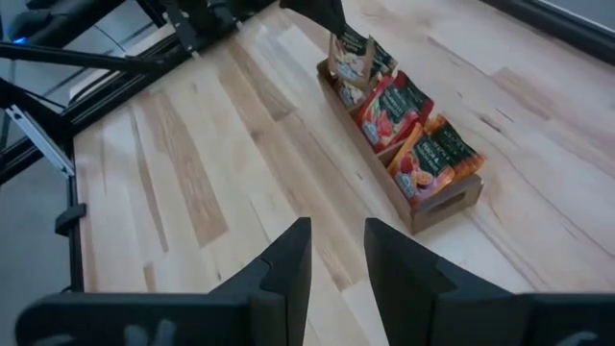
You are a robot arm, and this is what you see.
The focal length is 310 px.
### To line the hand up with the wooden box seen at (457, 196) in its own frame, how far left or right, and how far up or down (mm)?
right: 128, down: 64

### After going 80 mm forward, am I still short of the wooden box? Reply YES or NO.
YES.

